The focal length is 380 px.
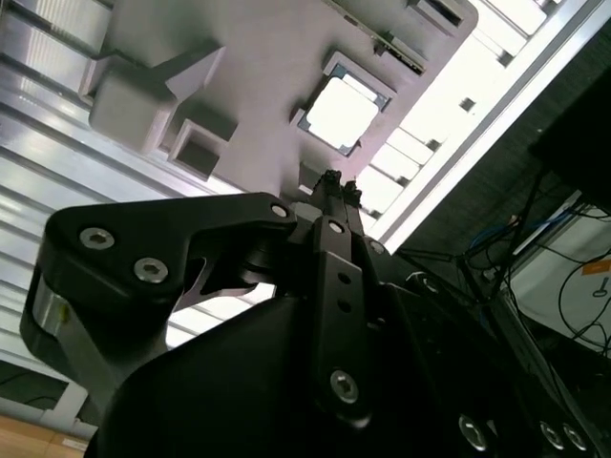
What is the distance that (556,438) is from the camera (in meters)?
0.079

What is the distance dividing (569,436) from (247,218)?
0.090 meters

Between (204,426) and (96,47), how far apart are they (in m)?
0.309

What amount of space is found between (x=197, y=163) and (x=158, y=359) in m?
0.243

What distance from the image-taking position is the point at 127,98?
6.07 inches

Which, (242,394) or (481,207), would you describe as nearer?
(242,394)

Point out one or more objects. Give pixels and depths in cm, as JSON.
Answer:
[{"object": "block", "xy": [341, 113], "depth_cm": 27.9}]

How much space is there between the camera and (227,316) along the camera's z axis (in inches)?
16.56

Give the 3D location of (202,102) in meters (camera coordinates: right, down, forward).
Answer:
(-0.078, -0.096, 0.292)

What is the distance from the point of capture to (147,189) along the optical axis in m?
0.341

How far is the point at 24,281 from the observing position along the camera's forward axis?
39.8 cm

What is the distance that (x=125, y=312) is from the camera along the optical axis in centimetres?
6.9

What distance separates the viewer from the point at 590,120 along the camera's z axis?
3.437ft

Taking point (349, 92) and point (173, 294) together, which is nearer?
point (173, 294)

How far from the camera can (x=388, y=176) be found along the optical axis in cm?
33.2

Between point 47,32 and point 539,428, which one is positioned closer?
point 539,428

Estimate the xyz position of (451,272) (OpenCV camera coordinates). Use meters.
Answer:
(0.532, 0.163, 1.365)

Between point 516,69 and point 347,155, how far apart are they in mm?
141
